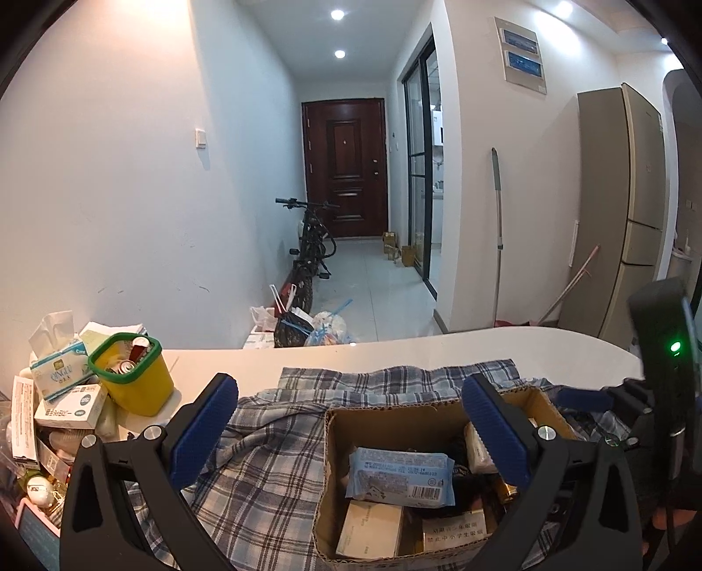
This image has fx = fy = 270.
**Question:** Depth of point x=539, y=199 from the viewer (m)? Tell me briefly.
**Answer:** The distance between the lens and point x=539, y=199 is 1.253 meters.

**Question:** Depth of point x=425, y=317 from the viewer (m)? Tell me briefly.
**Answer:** The distance between the lens and point x=425, y=317 is 1.970 meters.

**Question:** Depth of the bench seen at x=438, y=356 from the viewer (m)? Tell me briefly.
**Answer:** The distance between the lens and the bench seen at x=438, y=356 is 0.424 meters.

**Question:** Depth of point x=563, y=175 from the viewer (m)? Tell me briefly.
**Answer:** The distance between the lens and point x=563, y=175 is 1.170 meters.

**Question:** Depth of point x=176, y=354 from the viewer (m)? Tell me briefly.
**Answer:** The distance between the lens and point x=176, y=354 is 0.438 meters.

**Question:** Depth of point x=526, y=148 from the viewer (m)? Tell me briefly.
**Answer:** The distance between the lens and point x=526, y=148 is 1.128 meters.

